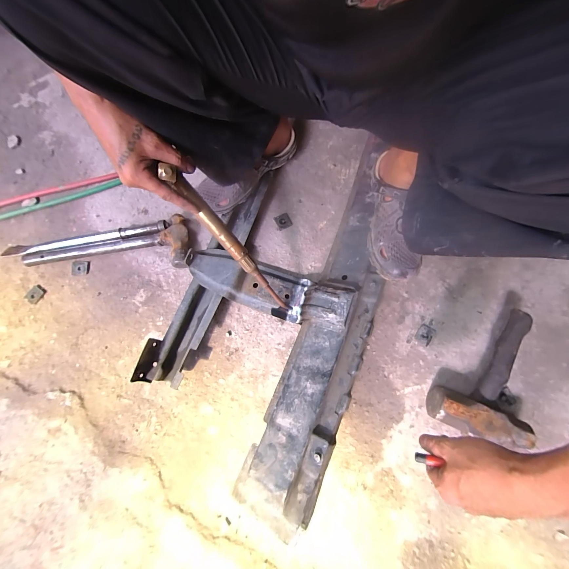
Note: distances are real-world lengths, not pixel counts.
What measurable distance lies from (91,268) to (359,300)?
0.573m

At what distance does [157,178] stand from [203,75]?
0.135 meters

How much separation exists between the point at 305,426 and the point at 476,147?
401 millimetres

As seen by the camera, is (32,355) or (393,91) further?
(32,355)

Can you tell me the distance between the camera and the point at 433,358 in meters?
0.518

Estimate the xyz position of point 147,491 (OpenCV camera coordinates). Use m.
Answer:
(-0.248, 0.376, 0.466)

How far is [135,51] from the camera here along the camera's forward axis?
229mm

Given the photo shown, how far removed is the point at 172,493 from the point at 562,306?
0.853 m

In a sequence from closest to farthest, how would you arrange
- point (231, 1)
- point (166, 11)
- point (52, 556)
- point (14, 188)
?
point (166, 11)
point (231, 1)
point (52, 556)
point (14, 188)

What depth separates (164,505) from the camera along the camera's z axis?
0.464 metres

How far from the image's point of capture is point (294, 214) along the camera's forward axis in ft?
1.935

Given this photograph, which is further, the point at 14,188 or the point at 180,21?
the point at 14,188

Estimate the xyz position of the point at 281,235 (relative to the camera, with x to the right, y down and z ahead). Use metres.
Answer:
(-0.006, -0.112, 0.582)

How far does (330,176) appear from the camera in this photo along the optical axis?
2.019ft

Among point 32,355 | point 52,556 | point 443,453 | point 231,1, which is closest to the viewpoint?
point 231,1

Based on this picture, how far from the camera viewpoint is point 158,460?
0.483 m

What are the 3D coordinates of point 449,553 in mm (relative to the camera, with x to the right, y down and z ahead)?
(289, 471, 449)

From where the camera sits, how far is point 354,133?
0.631 m

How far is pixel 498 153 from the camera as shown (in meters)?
0.194

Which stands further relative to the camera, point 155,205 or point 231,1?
point 155,205

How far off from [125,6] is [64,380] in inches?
23.88

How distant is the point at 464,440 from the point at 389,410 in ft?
0.776

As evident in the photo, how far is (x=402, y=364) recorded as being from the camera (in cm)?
51.7
